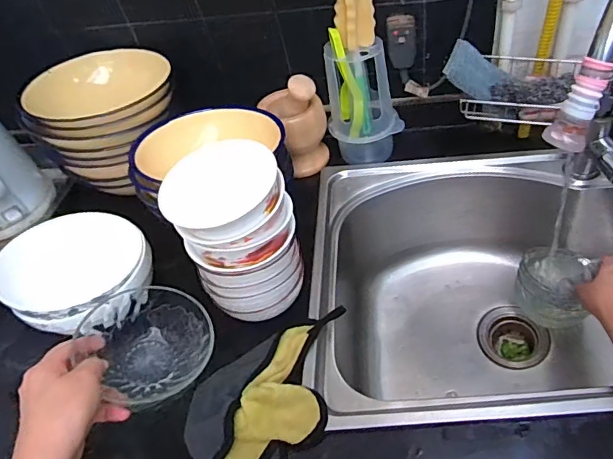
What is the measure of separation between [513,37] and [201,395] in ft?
2.12

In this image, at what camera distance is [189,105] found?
2.626 feet

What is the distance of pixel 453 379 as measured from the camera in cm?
68.4

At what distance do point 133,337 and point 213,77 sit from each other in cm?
43.2

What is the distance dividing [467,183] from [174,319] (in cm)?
49.0

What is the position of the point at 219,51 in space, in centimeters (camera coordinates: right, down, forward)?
(-12.8, -27.4, 74.9)

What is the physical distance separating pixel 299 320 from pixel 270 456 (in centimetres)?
15.3

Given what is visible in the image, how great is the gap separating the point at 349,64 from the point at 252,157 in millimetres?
277

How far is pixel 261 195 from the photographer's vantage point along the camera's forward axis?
459 millimetres

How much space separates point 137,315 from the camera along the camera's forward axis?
533 mm

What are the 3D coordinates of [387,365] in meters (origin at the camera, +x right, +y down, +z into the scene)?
(0.130, 0.213, 0.715)

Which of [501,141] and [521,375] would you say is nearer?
[521,375]

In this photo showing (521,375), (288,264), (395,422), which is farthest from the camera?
(521,375)

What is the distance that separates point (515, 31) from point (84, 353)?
0.69 meters

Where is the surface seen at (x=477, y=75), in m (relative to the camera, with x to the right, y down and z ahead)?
(0.231, -0.208, 0.592)

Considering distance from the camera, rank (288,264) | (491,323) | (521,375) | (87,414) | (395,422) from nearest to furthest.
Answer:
(87,414) → (395,422) → (288,264) → (521,375) → (491,323)

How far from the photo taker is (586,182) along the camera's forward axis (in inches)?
25.93

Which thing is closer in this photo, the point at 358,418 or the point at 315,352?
the point at 358,418

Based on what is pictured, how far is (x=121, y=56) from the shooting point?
727 mm

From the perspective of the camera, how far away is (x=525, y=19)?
0.65 meters

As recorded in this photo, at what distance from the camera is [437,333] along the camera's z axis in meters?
0.74

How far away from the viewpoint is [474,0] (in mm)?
646

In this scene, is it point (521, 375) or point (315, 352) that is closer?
point (315, 352)
